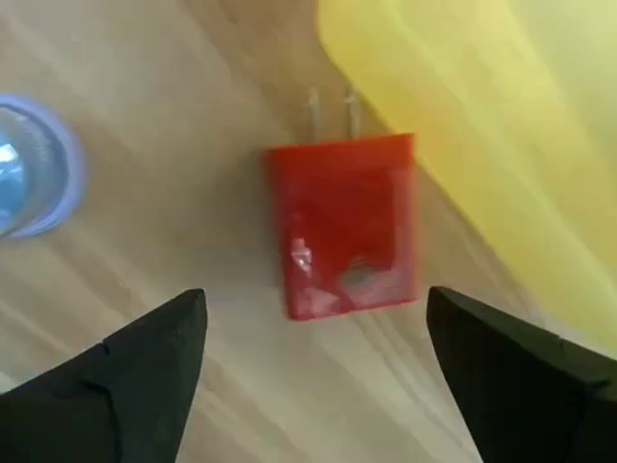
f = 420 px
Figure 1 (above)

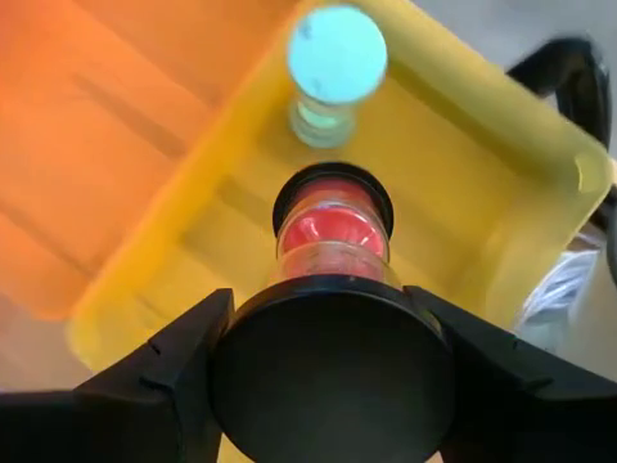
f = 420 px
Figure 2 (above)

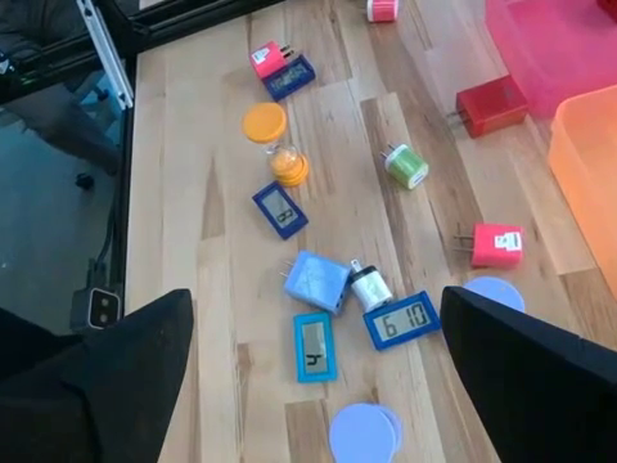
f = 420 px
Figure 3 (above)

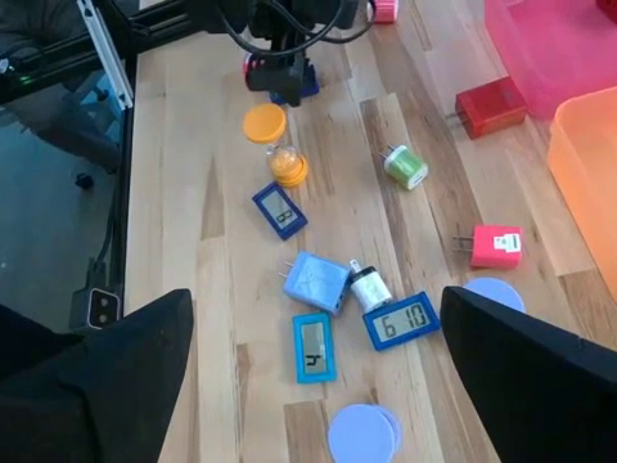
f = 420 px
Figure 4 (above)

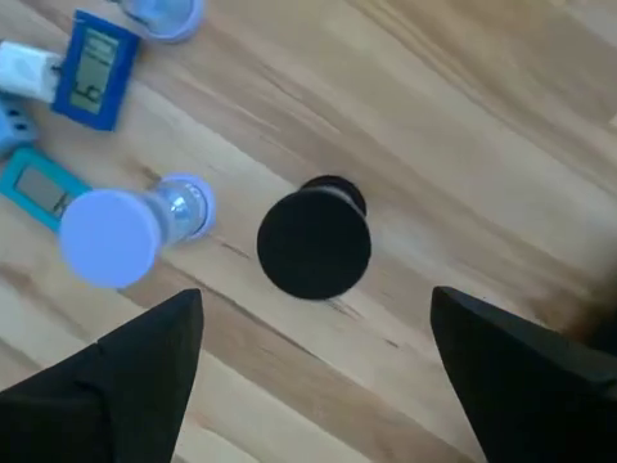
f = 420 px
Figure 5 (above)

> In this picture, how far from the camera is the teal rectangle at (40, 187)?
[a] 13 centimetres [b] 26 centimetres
b
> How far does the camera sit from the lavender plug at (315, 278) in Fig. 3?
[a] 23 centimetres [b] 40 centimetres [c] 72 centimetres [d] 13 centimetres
b
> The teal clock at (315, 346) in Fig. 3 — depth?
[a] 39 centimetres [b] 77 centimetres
a
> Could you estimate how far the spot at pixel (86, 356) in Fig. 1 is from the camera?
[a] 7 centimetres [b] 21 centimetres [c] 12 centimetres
a
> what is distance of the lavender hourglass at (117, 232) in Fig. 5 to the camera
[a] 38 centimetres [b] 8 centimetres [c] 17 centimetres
c
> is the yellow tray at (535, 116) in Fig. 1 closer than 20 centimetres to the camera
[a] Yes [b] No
a
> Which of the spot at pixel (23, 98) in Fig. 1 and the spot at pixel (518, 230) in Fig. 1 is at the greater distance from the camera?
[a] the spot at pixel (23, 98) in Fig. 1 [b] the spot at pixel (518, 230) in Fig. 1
b
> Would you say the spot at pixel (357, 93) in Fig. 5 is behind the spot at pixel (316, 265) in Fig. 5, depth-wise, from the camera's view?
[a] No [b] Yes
b
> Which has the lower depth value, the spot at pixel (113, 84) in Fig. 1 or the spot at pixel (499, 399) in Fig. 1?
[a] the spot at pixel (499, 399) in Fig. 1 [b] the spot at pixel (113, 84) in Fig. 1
a
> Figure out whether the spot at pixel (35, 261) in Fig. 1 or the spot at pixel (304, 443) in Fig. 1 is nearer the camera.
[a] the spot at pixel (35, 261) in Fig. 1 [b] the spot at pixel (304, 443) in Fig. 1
a
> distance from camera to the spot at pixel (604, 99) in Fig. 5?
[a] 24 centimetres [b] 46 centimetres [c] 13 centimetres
a
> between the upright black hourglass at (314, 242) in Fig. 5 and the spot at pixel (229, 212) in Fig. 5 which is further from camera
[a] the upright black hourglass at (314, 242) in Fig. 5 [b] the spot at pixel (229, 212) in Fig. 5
b
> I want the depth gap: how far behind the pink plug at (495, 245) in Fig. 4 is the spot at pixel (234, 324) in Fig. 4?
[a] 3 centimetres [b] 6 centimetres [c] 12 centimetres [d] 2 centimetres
b
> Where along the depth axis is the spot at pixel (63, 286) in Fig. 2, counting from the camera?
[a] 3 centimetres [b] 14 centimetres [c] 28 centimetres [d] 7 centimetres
c
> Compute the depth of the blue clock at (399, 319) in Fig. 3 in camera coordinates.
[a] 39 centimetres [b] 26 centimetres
a
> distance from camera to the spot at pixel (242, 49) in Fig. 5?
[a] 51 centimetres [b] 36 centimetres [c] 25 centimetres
c
